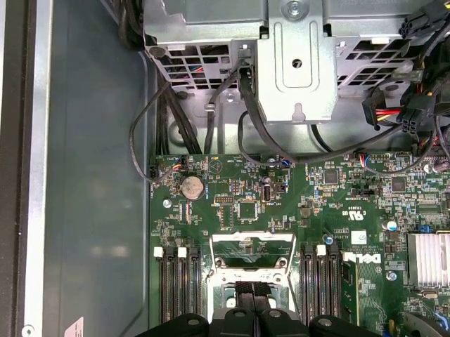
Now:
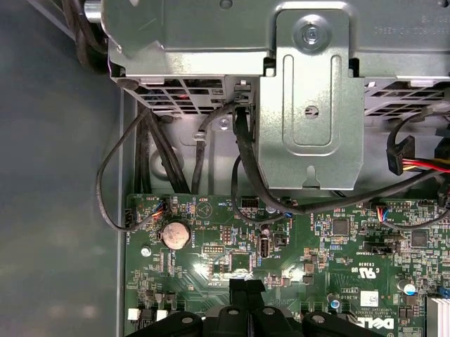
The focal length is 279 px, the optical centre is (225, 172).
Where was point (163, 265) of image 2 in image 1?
[182, 215]
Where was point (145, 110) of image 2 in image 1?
[166, 84]
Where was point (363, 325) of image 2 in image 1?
[354, 261]
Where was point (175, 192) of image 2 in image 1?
[190, 153]
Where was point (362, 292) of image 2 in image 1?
[352, 232]
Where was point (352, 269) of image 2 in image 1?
[343, 213]
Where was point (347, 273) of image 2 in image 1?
[339, 216]
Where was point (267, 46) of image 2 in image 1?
[262, 18]
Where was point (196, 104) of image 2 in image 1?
[207, 76]
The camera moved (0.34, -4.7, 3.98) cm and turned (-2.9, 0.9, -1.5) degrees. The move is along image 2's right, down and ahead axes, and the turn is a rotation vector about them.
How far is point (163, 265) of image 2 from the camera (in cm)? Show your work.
Same point in image 1: (182, 215)
Lens distortion: small
Without the rotation = (182, 215) rotated by (2.9, -0.9, 1.5) degrees = (177, 200)
Shift in y = 200 - 265 = -65 px
Pixels from centre = 200 - 172 = 28 px
Depth = (focal length * move down - pixels from centre * move ahead) / shift = (279 * (-4.7) - 28 * 3.98) / (-65) = (-1311.3 - 111.44) / (-65) = -1422.74 / (-65) = 21.9 cm
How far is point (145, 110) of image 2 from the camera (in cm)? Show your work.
Same point in image 1: (166, 84)
Lens distortion: small
Without the rotation = (166, 84) rotated by (2.9, -0.9, 1.5) degrees = (163, 66)
Shift in y = 66 - 110 = -44 px
Pixels from centre = 66 - 172 = -106 px
Depth = (focal length * move down - pixels from centre * move ahead) / shift = (279 * (-4.7) - (-106) * 3.98) / (-44) = (-1311.3 - (-421.88)) / (-44) = -889.42 / (-44) = 20.2 cm
